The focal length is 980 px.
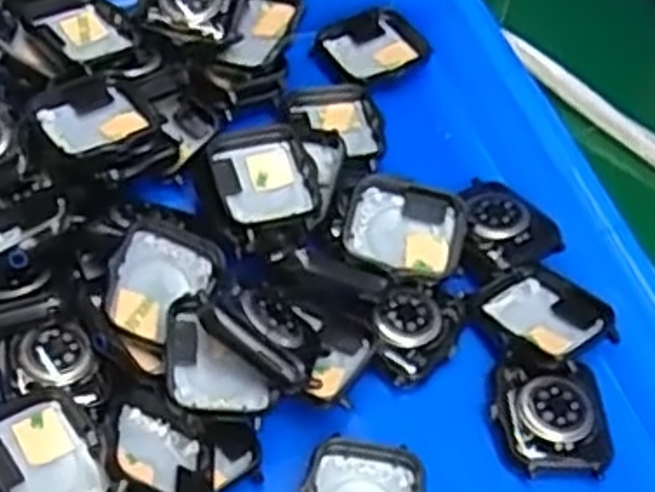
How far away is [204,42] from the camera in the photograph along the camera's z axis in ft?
1.32

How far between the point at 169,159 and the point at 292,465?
5.21 inches

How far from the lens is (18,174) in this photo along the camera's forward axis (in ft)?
1.17

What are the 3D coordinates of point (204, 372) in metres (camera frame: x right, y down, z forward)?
(-0.041, 0.042, 0.319)

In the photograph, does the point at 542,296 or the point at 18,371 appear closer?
the point at 18,371

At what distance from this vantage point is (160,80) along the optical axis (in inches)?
15.35

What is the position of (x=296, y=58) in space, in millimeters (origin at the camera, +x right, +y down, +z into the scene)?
(-15, -81, 440)

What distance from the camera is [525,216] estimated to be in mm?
384

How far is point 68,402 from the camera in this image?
1.001ft

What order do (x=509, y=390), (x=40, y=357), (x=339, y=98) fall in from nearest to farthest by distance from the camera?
1. (x=40, y=357)
2. (x=509, y=390)
3. (x=339, y=98)

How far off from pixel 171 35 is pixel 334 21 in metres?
0.08

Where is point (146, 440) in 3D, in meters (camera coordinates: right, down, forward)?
(-0.059, 0.063, 0.312)

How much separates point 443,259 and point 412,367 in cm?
4.7

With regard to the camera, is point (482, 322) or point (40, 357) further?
point (482, 322)

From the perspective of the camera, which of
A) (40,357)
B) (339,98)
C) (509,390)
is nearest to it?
(40,357)

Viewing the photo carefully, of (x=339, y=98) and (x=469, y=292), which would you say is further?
(x=339, y=98)

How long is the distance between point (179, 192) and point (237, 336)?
0.10m

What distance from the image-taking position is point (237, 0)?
16.07 inches

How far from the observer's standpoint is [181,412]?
1.000 ft

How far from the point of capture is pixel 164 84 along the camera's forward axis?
1.283ft

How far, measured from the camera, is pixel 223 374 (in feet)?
1.05

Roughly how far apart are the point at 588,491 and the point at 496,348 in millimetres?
58

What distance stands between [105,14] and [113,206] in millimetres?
92
